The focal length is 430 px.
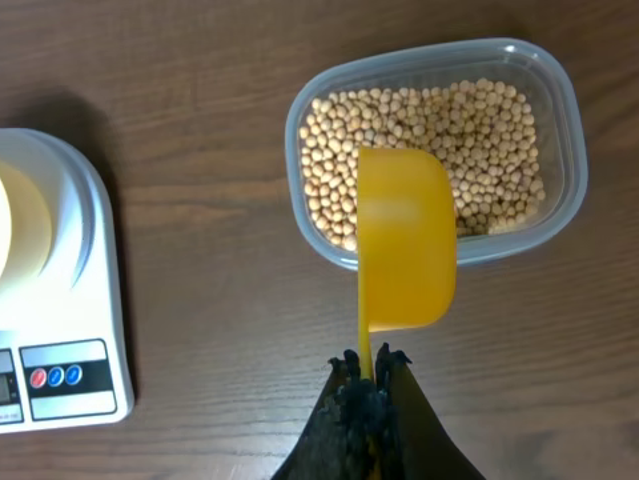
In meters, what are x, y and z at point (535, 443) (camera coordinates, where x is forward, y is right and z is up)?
(0.276, 0.145, -0.136)

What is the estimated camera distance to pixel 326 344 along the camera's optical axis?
0.31m

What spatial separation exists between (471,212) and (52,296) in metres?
0.29

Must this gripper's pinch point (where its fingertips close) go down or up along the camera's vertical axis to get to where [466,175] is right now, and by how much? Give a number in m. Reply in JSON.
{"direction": "up", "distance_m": 0.074}

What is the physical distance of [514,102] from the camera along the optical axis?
0.25 meters

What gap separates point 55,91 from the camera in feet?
1.18

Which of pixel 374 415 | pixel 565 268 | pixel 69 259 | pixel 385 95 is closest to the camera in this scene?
pixel 374 415

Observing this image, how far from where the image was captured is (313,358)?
1.014 feet

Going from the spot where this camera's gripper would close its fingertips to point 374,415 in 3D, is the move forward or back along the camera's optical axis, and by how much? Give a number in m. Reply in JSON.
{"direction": "back", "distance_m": 0.022}

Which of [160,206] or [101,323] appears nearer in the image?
[101,323]

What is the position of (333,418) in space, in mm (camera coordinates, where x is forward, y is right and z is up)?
(73, 3, -30)

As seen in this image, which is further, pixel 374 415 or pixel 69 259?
pixel 69 259

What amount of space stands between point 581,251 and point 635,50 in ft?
0.48

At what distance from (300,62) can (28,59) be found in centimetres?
22.5

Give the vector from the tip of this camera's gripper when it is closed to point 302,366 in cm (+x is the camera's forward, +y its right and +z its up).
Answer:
(21.6, -1.9, -5.5)

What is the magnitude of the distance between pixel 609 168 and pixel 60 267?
381mm

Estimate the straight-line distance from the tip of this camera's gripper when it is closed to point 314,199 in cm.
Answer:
15.9

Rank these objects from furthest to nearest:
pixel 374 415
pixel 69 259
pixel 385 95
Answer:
pixel 69 259 → pixel 385 95 → pixel 374 415

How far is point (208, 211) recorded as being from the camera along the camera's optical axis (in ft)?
1.08

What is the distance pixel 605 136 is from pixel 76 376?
40.7 centimetres

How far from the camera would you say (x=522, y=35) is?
0.29 meters

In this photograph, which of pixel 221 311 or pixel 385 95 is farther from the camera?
pixel 221 311

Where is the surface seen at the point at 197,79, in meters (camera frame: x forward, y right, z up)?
(0.338, -0.092, 0.123)

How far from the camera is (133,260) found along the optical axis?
1.112 ft

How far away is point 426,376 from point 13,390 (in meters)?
0.30

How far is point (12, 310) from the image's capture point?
1.029 feet

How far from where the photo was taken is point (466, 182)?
25.4 centimetres
